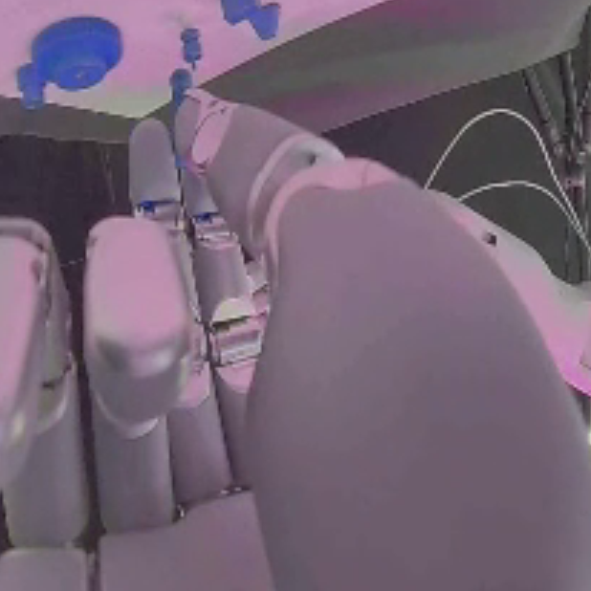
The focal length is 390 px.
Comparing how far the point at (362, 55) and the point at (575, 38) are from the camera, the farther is the point at (575, 38).
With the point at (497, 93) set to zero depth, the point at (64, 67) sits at -0.414 metres.
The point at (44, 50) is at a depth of 0.187 metres.
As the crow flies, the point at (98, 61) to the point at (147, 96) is 0.130 metres.
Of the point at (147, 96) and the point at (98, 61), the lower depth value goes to the point at (98, 61).
